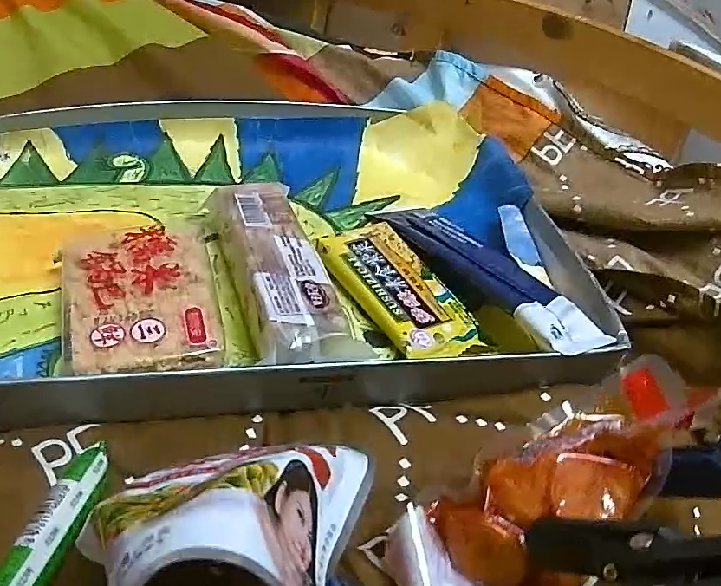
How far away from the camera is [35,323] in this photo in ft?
0.962

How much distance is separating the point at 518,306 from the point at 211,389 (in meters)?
0.160

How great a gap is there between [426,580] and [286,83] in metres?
0.423

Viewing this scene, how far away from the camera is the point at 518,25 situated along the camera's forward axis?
56.0cm

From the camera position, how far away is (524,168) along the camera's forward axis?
1.563 feet

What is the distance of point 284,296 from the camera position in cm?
29.4

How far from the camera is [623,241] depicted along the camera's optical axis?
0.397 metres

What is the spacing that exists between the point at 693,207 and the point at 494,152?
0.145m

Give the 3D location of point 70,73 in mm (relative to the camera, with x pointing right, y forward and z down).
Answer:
(-208, 435, -177)

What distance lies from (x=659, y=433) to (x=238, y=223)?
226mm

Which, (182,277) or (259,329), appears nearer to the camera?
(259,329)

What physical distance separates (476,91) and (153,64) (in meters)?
0.254

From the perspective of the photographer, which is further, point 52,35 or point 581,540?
point 52,35

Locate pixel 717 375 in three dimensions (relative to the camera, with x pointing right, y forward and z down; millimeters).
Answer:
(209, 331, 36)

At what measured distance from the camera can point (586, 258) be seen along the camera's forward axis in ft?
1.256

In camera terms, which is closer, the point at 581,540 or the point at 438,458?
the point at 581,540

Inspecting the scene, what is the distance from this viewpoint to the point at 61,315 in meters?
0.275

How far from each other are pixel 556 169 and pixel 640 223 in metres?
0.104

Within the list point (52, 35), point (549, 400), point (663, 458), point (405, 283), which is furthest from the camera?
point (52, 35)

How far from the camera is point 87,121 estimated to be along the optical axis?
0.416 metres

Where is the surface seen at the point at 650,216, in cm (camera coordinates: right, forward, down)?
(18.7, 38.4, -5.6)

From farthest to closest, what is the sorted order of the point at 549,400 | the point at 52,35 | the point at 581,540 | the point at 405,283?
the point at 52,35, the point at 405,283, the point at 549,400, the point at 581,540

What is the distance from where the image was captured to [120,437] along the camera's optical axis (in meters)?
0.248
